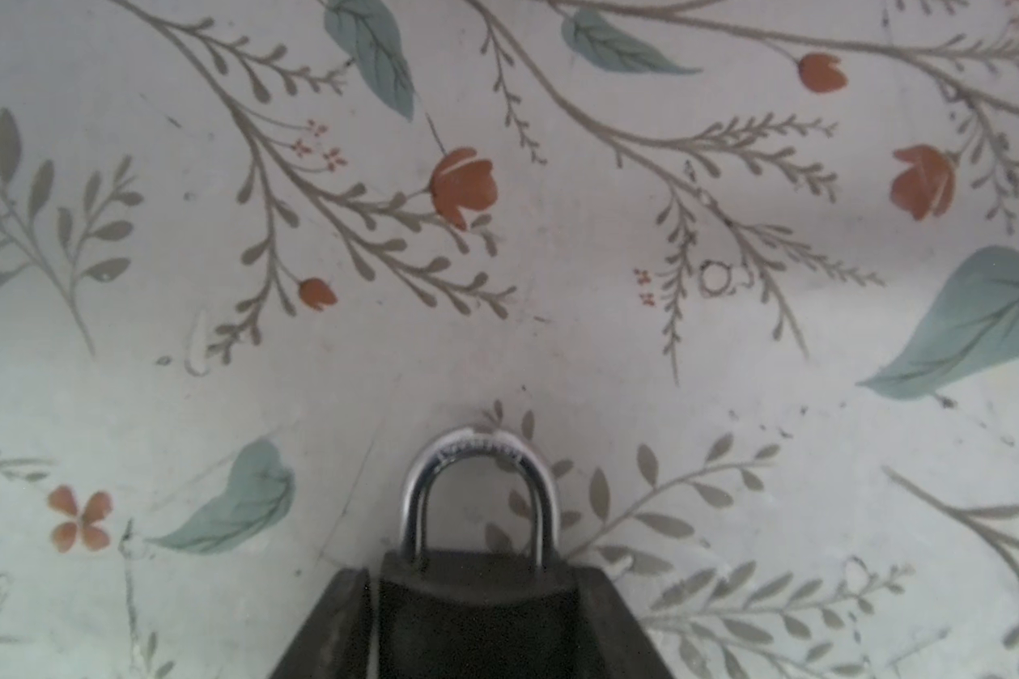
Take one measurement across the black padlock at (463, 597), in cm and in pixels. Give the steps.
Physical size ≈ 3.1 cm
Opposite edges: (380, 597), (576, 599)
Apparent size = √((576 − 380)² + (599 − 597)²) = 196 px
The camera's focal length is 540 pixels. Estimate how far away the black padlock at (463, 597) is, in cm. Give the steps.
Depth = focal length × physical size ÷ apparent size = 540 × 3.1 ÷ 196 = 8.5 cm
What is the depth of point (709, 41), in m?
0.091
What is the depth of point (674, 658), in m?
0.098
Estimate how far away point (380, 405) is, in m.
0.096
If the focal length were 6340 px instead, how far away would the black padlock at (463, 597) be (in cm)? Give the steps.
Depth = focal length × physical size ÷ apparent size = 6340 × 3.1 ÷ 196 = 100.3 cm
